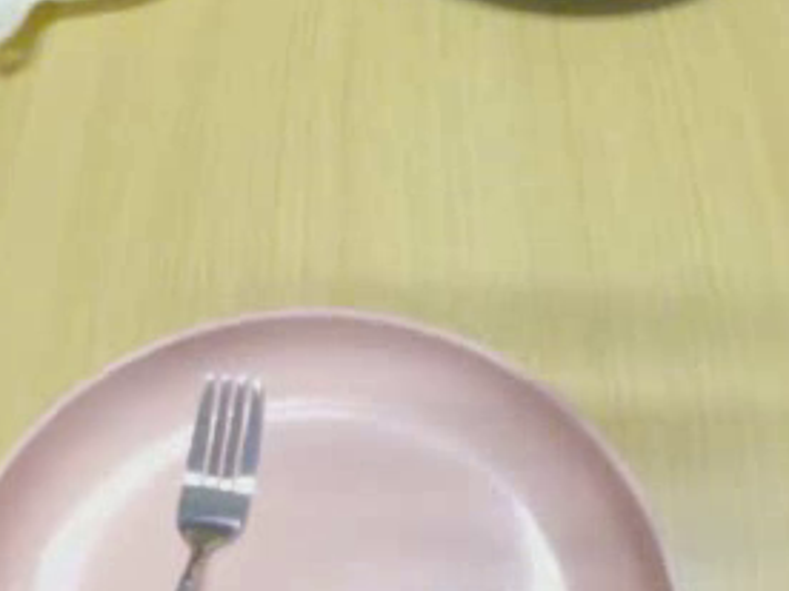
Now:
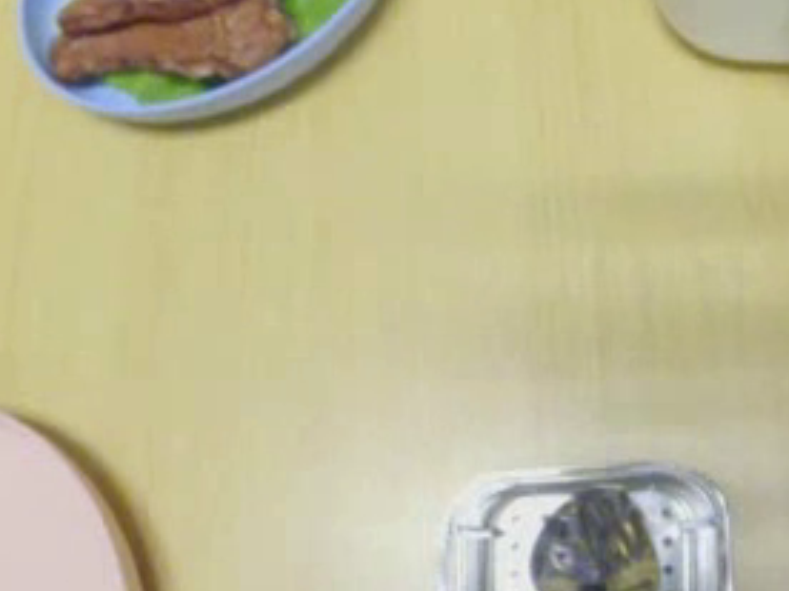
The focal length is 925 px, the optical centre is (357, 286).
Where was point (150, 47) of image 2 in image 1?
out of view
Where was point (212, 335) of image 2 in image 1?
[668, 237]
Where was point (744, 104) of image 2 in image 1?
out of view
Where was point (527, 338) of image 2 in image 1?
out of view
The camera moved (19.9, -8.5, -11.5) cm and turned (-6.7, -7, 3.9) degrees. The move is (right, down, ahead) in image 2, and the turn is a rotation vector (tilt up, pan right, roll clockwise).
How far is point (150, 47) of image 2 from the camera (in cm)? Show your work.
Same point in image 1: out of view, so can't triangulate
Depth: about 41.4 cm
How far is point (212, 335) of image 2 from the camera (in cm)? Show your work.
Same point in image 1: (668, 237)
Lens distortion: too large to triangulate
Depth: about 39.3 cm
